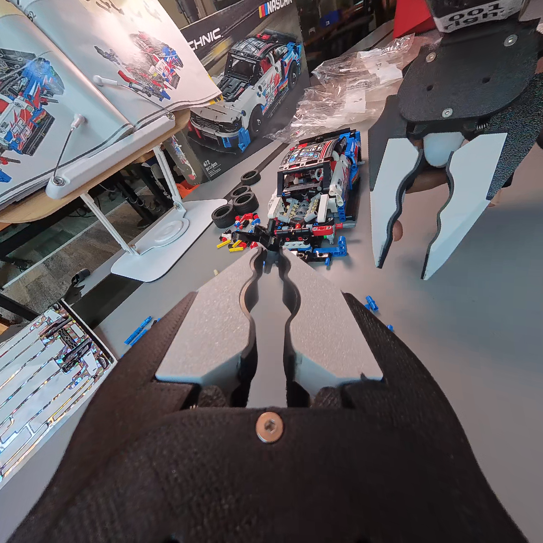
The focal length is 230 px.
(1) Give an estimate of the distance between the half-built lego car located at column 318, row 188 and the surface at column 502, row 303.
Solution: 20.6 cm
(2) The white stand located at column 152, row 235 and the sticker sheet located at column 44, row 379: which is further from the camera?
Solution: the white stand
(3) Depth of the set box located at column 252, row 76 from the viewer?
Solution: 53.2 cm
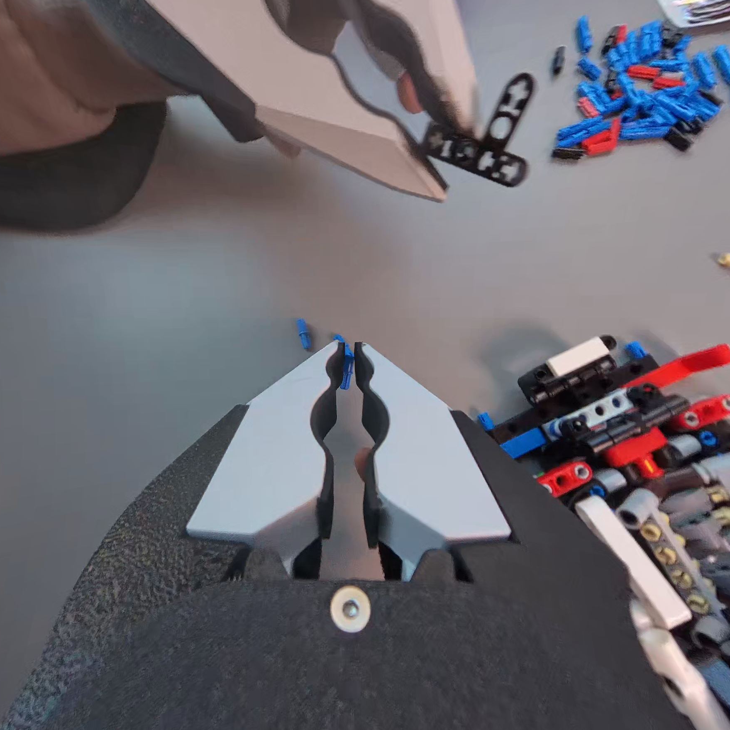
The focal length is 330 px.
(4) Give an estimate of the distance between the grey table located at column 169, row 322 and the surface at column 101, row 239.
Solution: 7.4 cm
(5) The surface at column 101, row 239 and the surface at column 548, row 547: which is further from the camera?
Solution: the surface at column 101, row 239
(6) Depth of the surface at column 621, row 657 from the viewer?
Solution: 4.8 cm
